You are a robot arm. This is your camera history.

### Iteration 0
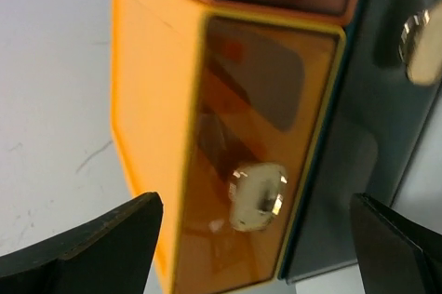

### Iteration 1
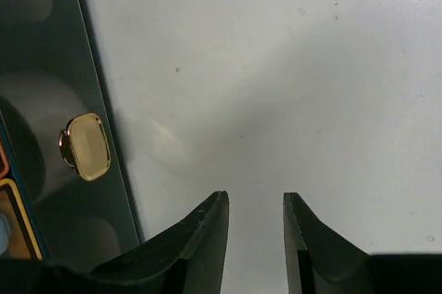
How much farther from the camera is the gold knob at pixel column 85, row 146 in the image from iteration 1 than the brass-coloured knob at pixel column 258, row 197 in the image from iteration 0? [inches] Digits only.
1.2
